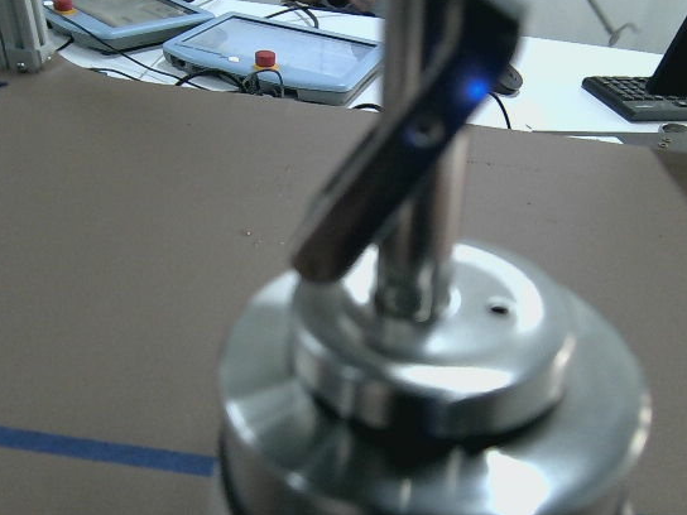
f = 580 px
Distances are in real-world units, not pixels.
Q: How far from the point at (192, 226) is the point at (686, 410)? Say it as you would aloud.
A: Twelve inches.
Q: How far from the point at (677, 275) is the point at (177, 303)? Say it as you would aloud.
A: Thirteen inches.
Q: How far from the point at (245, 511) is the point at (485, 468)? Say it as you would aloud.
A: Two inches.
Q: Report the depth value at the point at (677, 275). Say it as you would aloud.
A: Sixteen inches.
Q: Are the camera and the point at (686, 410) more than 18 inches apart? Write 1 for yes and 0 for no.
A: 0
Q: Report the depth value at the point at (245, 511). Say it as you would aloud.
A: Five inches.
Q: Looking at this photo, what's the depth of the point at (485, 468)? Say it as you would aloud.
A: Four inches.
